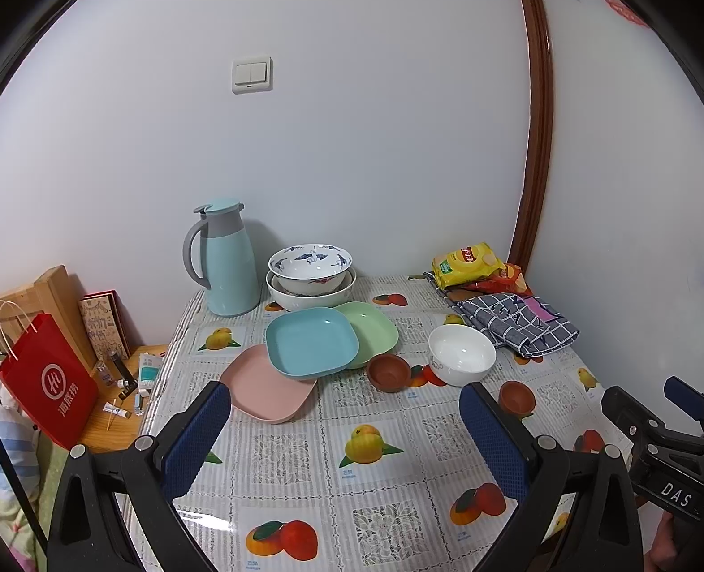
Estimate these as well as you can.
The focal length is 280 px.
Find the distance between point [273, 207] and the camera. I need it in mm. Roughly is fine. 615 millimeters
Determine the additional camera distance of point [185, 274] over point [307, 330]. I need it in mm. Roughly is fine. 162 millimeters
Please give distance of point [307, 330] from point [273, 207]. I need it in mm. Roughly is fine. 320 millimeters
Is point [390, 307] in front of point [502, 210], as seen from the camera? Yes
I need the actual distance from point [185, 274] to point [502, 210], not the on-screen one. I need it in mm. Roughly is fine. 936 millimeters
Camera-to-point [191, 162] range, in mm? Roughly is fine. 511 millimeters
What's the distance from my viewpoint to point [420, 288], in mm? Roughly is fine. 705 millimeters
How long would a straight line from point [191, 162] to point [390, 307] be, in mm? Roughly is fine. 575 millimeters
